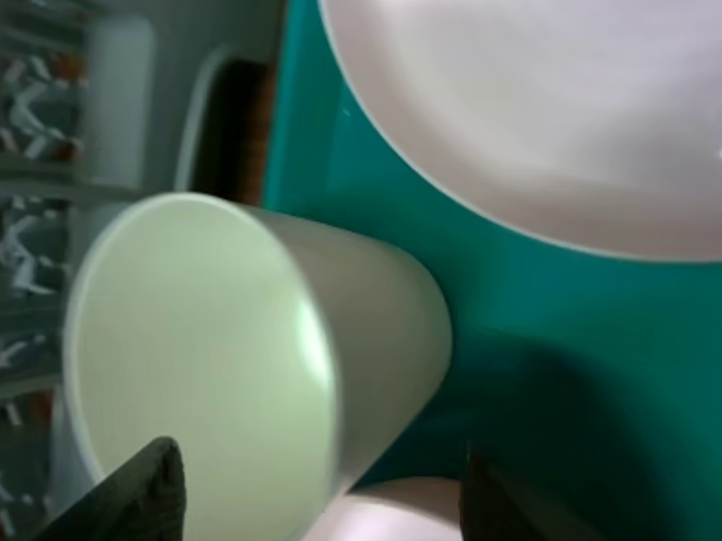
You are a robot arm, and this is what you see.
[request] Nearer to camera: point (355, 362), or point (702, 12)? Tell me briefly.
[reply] Looks like point (355, 362).
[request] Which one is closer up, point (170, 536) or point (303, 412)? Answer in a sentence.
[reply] Point (170, 536) is nearer.
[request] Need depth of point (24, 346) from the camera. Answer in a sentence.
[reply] The depth is 15.8 cm.
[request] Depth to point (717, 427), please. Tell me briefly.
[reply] 15.5 cm from the camera.
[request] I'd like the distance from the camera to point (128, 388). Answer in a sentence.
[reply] I'd say 14.4 cm.
